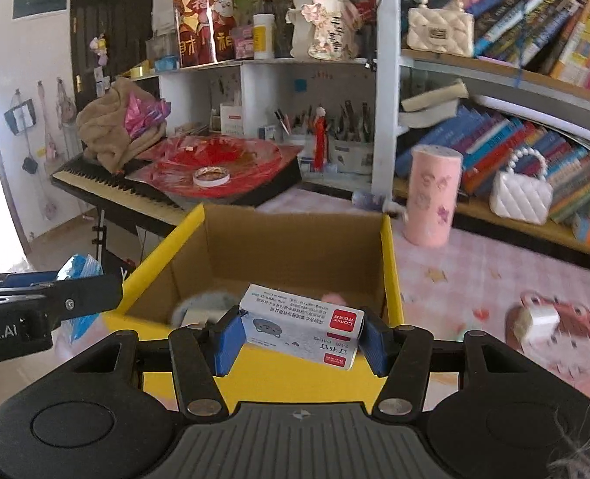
From the viewpoint, the spot at pixel 103,38 is farther than the spot at pixel 480,256 by approximately 919 mm.
Given the spot at pixel 181,104 and the spot at pixel 32,140, the farther one from the lens is the spot at pixel 32,140.
The spot at pixel 245,349 is at a depth of 210 mm.
Of the two, the spot at pixel 429,242 and the spot at pixel 471,189, the farther is the spot at pixel 471,189.
The spot at pixel 103,38 lies at a distance from the spot at pixel 32,140 of about 938 mm.
